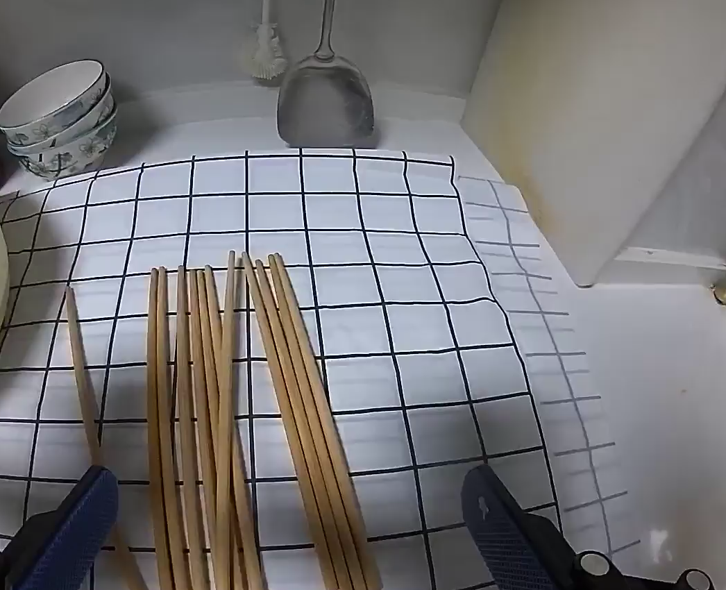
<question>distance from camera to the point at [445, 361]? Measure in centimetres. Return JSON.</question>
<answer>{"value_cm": 28.5}</answer>
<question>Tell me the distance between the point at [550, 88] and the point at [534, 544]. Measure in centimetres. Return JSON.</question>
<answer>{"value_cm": 41.2}</answer>
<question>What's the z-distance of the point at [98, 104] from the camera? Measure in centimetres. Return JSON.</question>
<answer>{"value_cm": 30.5}</answer>
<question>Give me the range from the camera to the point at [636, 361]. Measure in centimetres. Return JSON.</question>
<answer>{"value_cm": 33.2}</answer>
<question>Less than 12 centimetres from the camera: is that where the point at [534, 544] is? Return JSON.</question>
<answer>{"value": true}</answer>
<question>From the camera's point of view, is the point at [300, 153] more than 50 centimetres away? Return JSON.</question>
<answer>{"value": false}</answer>
